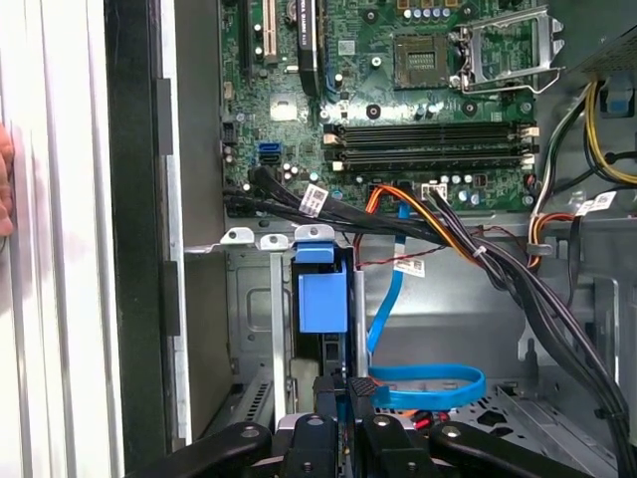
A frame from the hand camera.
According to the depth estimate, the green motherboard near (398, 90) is 31.0 cm from the camera.
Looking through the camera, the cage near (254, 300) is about 33.2 cm away.
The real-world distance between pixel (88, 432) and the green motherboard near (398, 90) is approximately 39.5 cm.
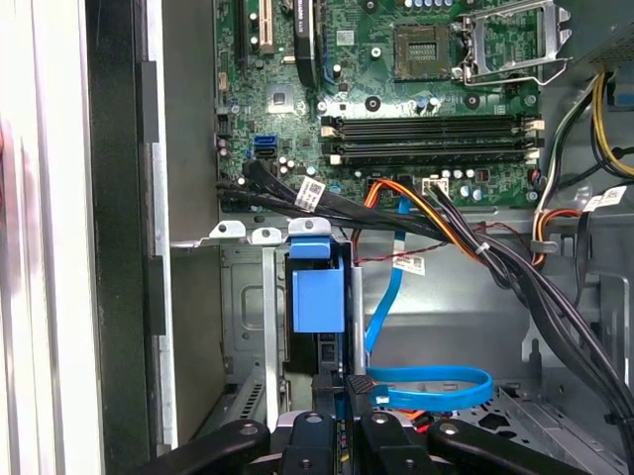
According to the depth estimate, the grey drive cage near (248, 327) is 32.1 cm from the camera.
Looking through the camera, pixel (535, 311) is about 21.2 cm away.
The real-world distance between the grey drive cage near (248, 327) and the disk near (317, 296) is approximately 17.3 cm.
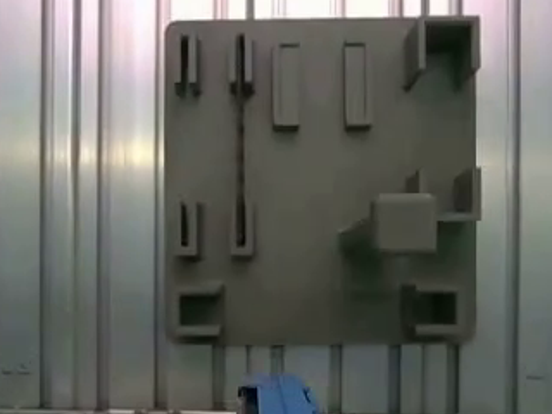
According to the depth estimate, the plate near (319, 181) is 46.5 cm from the camera.
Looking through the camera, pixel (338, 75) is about 47.2 cm away.
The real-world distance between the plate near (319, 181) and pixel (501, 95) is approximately 13.8 cm.
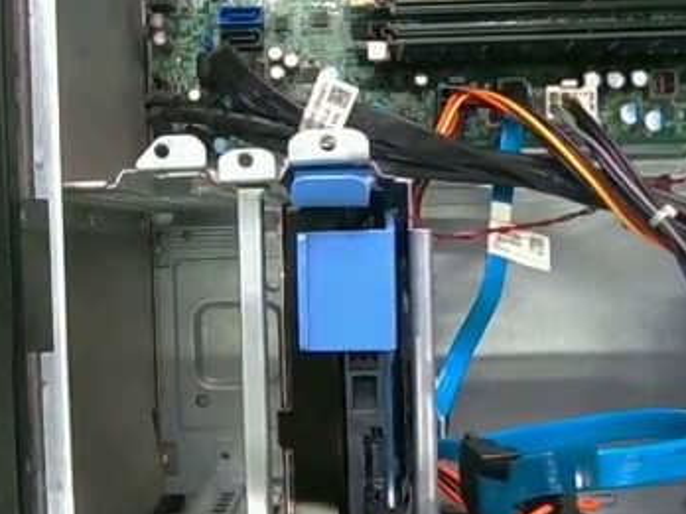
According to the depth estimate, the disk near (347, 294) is 17.0 cm from the camera.
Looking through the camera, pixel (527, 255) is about 26.6 cm away.
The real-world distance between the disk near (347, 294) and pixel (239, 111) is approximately 11.2 cm.
